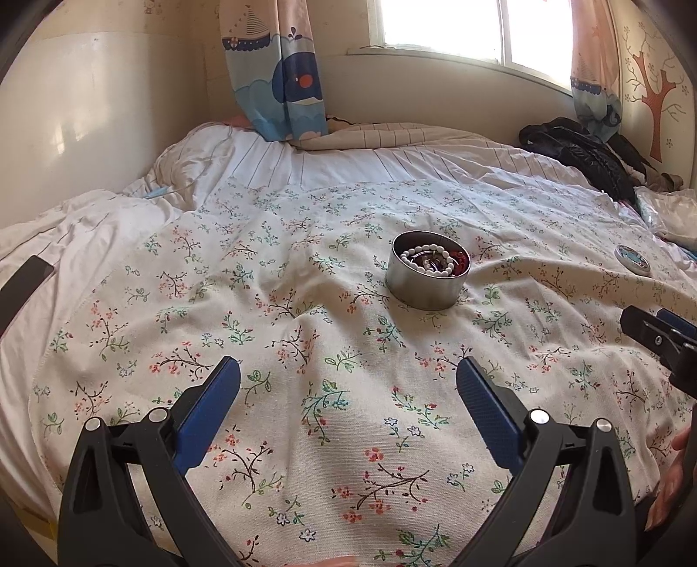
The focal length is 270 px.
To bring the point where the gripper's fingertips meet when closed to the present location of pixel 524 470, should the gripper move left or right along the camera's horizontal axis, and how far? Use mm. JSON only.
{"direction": "right", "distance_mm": 44}

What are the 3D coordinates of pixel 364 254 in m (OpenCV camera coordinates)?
(0.025, -0.040, 0.359)

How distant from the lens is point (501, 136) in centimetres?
96.9

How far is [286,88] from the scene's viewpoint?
2.528ft

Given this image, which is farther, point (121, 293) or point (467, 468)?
point (121, 293)

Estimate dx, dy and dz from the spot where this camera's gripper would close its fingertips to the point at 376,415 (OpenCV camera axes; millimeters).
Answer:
(22, 59, 44)

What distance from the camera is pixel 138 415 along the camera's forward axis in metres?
0.139

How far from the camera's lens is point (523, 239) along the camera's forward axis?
14.03 inches

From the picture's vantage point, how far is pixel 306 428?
16.7 centimetres

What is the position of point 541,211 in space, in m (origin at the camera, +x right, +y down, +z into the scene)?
(0.409, -0.151, 0.438)

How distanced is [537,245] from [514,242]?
0.043 m

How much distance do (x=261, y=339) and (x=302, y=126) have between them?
34.35 inches

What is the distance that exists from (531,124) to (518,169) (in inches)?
21.72

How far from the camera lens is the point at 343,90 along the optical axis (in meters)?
0.918

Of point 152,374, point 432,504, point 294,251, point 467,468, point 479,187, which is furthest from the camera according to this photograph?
point 479,187

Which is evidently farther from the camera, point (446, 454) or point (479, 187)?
point (479, 187)

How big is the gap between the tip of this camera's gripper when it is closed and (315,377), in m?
0.088

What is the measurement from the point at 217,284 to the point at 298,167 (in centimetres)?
56.9

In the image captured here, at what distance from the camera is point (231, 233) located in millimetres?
464

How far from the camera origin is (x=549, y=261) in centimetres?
29.3

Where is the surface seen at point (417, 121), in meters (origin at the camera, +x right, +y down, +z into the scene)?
(0.309, -0.699, 0.973)

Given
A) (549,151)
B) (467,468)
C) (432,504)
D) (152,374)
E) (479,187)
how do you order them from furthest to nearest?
(549,151)
(479,187)
(152,374)
(467,468)
(432,504)

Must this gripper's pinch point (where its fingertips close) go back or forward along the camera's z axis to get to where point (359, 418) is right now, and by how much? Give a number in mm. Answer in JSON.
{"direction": "forward", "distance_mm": 38}

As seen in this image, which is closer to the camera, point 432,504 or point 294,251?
point 432,504

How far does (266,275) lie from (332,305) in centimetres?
12.1

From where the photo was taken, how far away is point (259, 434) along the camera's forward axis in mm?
179

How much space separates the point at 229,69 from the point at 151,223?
0.755 m
